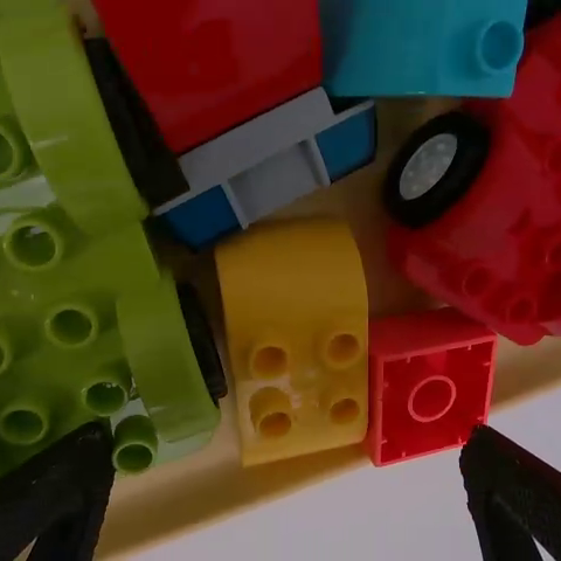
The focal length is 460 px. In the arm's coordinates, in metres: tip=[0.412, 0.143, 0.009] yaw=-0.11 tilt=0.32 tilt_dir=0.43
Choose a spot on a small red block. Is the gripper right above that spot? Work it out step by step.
Small red block: pixel (431, 389)
Spot straight below the gripper: (272, 421)
Offset right in the picture ≈ 0.042 m
Offset up in the picture ≈ 0.001 m
Picture right, in the arm's axes = (cos(yaw), sin(yaw)) = (cos(-0.11), sin(-0.11)) = (0.994, -0.110)
Picture up, in the arm's axes = (-sin(yaw), cos(yaw)) = (0.110, 0.994)
Move = offset right · picture right + offset up · picture up = 0.042 · (0.994, -0.110) + 0.001 · (0.110, 0.994) = (0.042, -0.004) m
Goal = tip + move = (0.412, 0.143) + (0.042, -0.004) = (0.454, 0.139) m
Distance to move = √(0.042² + (-0.004)²) = 0.042 m
Lined up (within 0.02 m)? 0.042 ≥ 0.02, so no
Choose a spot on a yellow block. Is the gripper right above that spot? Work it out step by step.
Yellow block: pixel (293, 339)
Spot straight below the gripper: (272, 421)
Offset right in the picture ≈ 0.005 m
Offset up in the picture ≈ 0.020 m
Picture right, in the arm's axes = (cos(yaw), sin(yaw)) = (cos(-0.11), sin(-0.11)) = (0.994, -0.110)
Picture up, in the arm's axes = (-sin(yaw), cos(yaw)) = (0.110, 0.994)
Move = offset right · picture right + offset up · picture up = 0.005 · (0.994, -0.110) + 0.020 · (0.110, 0.994) = (0.007, 0.019) m
Goal = tip + move = (0.412, 0.143) + (0.007, 0.019) = (0.419, 0.162) m
Distance to move = √(0.007² + 0.019²) = 0.02025 m
Lined up (within 0.02 m)? 0.02025 ≥ 0.02, so no
